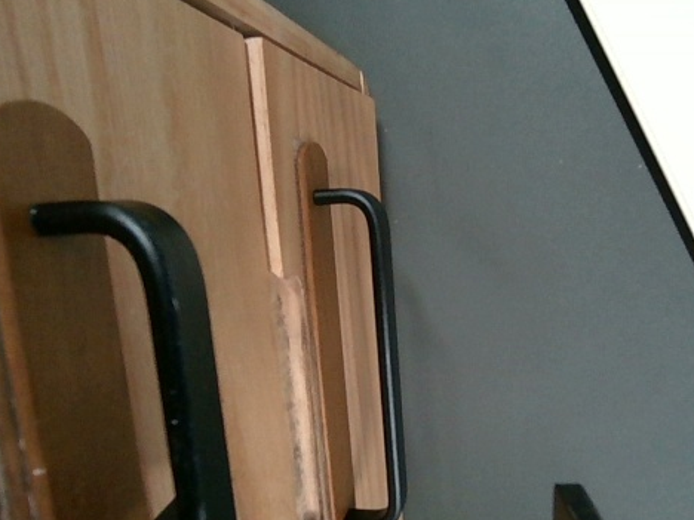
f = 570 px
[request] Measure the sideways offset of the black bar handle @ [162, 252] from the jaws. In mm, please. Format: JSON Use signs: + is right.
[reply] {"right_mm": -41}
